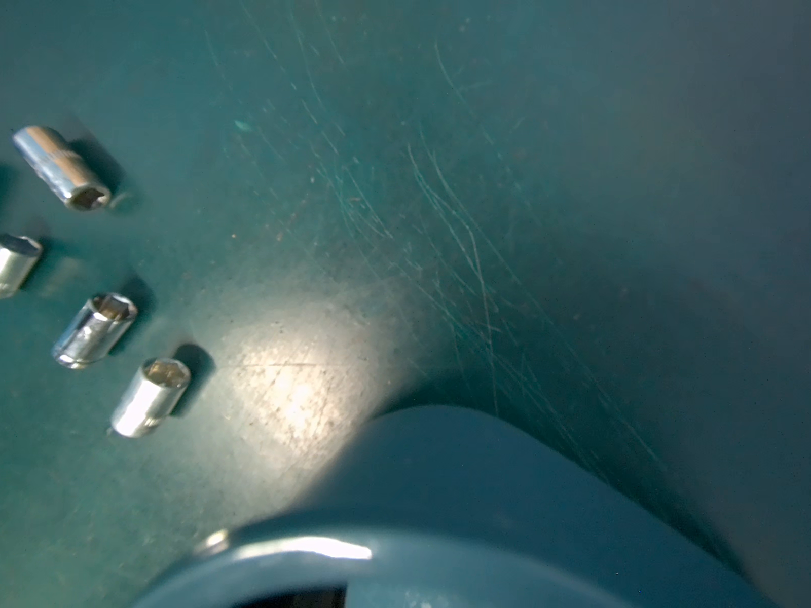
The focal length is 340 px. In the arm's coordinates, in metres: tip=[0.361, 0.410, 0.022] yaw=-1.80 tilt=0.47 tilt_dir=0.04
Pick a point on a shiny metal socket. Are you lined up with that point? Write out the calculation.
Shiny metal socket: at (52, 159)
Where the gripper would land: (422, 475)
Gap right in the image ≈ -0.111 m
Gap up in the image ≈ 0.087 m
Image right, in the arm's axes = (cos(yaw), sin(yaw)) = (cos(-1.80), sin(-1.80)) = (-0.227, -0.974)
Image up, in the arm's axes = (-sin(yaw), cos(yaw)) = (0.974, -0.227)
Move = gap right × image right + gap up × image up = -0.111 × (-0.227, -0.974) + 0.087 × (0.974, -0.227) = (0.110, 0.088) m
New position = tip + move = (0.361, 0.410) + (0.110, 0.088) = (0.471, 0.498) m
Length of the move = √(0.110² + 0.088²) = 0.141 m
Lined up (within 0.02 m)? 0.141 ≥ 0.02, so no
